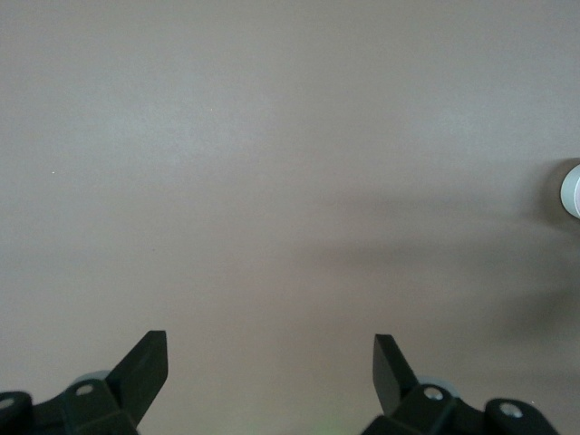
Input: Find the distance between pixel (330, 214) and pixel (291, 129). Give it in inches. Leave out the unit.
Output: 6.1
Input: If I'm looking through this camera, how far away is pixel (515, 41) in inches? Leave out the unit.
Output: 22.0
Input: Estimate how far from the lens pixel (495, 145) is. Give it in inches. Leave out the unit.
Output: 23.0
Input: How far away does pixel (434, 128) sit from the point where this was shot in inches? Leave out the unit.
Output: 22.7
